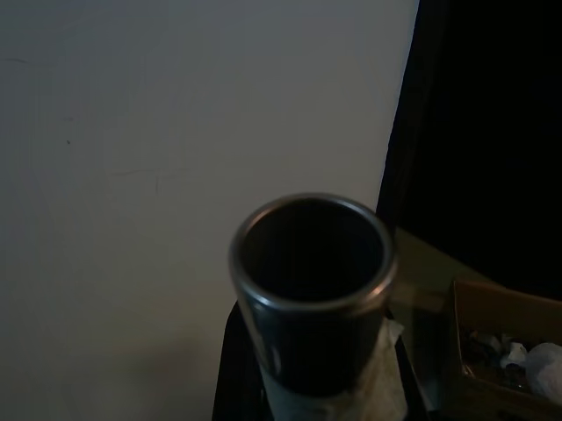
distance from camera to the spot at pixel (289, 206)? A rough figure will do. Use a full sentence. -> From the lens, the spot at pixel (289, 206) is about 7 centimeters away.
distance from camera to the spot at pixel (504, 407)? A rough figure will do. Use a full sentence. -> From the lens, the spot at pixel (504, 407) is about 71 centimeters away.
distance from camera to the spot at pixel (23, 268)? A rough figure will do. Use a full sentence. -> From the lens, the spot at pixel (23, 268) is about 36 centimeters away.
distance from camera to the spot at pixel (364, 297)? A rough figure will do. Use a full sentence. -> From the lens, the spot at pixel (364, 297) is about 6 centimeters away.
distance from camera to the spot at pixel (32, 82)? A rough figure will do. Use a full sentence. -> From the lens, the spot at pixel (32, 82) is about 27 centimeters away.
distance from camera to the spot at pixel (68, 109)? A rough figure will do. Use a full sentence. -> From the lens, the spot at pixel (68, 109) is about 29 centimeters away.
